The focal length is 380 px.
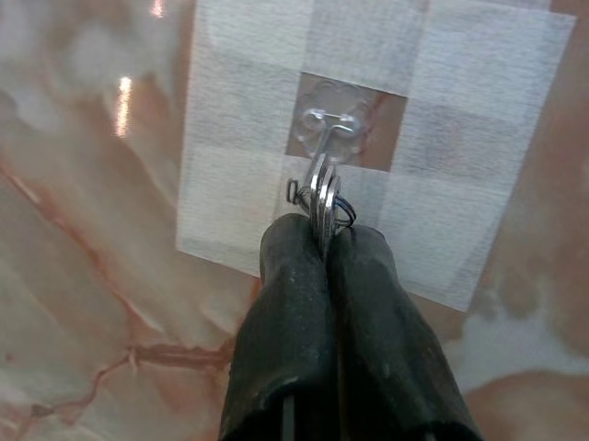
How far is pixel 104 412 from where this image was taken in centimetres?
18.5

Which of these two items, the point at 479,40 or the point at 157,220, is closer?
the point at 479,40

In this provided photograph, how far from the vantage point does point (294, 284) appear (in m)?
0.07

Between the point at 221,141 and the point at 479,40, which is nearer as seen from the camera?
the point at 479,40

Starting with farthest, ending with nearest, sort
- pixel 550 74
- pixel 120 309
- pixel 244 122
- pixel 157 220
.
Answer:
pixel 120 309
pixel 157 220
pixel 244 122
pixel 550 74

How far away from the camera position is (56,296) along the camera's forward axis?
16.3 centimetres

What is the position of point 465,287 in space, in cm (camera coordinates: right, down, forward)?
(5.5, 2.2, 11.9)

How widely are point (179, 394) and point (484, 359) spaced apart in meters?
0.13

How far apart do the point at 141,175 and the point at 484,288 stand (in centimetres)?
12.2

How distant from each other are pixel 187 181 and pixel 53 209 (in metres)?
0.06

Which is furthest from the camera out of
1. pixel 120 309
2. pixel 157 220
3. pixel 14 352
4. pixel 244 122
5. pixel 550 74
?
pixel 14 352

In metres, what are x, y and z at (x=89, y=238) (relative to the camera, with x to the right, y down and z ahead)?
(-0.082, 0.008, 0.147)

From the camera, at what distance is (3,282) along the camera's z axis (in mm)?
168

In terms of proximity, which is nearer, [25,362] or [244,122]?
[244,122]

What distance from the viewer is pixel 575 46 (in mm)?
91

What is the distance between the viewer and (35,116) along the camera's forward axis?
133 millimetres

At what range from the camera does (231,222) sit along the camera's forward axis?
130 mm

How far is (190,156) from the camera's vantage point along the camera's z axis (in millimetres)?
125

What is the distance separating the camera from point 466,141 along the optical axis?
104 millimetres

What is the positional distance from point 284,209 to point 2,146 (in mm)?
112

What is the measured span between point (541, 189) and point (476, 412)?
8.6 cm

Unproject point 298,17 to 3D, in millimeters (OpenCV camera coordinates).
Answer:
(1, -56, 102)
